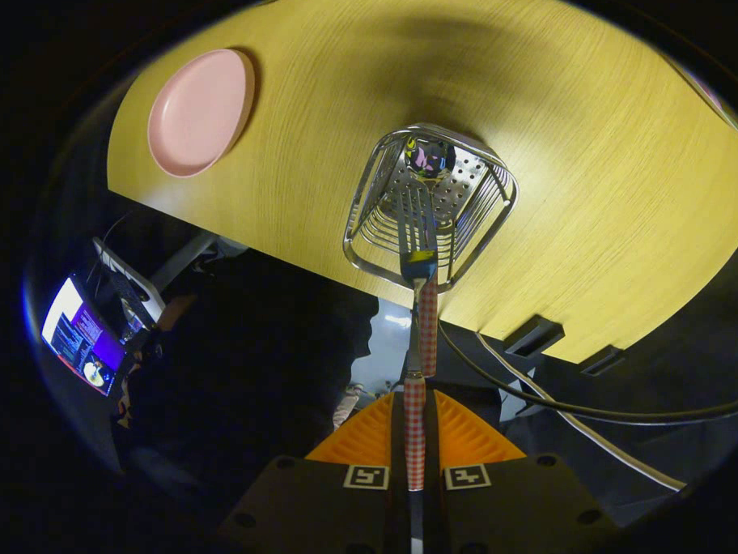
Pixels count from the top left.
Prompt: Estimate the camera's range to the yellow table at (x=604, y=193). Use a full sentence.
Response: The yellow table at (x=604, y=193) has a depth from the camera of 148 millimetres.

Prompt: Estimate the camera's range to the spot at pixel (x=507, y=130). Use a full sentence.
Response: The spot at pixel (x=507, y=130) has a depth from the camera of 152 millimetres.

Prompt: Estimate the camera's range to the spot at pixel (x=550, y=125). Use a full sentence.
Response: The spot at pixel (x=550, y=125) has a depth from the camera of 133 millimetres.

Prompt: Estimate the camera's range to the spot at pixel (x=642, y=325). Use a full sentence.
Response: The spot at pixel (x=642, y=325) has a depth from the camera of 217 millimetres.

